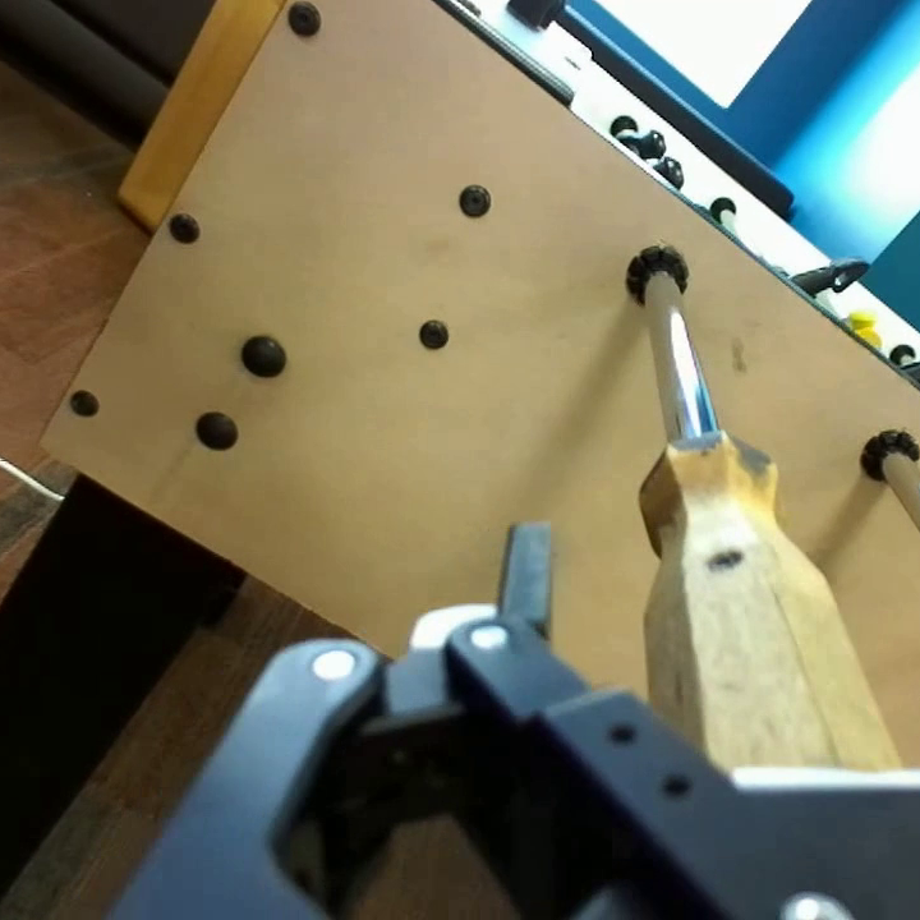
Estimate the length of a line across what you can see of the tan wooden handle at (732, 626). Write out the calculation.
True size ≈ 3.5 cm
Edges: (647, 662), (829, 587)
Size in the image = √((829 − 647)² + (662 − 587)²) = 197 px
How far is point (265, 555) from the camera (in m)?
0.509
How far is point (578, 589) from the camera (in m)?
0.513
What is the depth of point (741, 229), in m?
1.141
